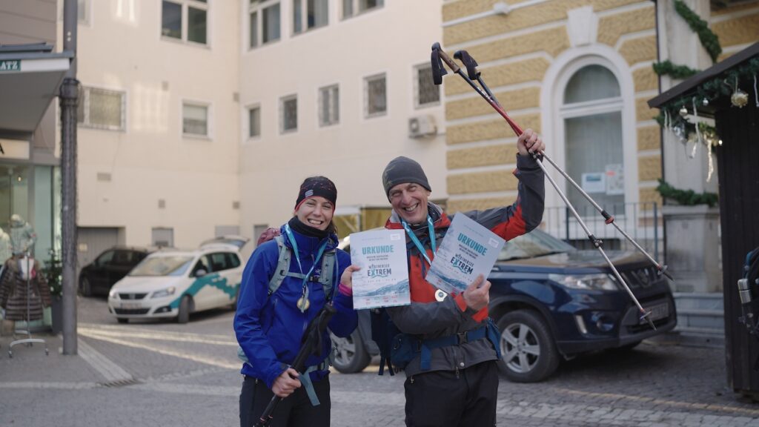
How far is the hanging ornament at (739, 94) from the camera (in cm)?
650.0
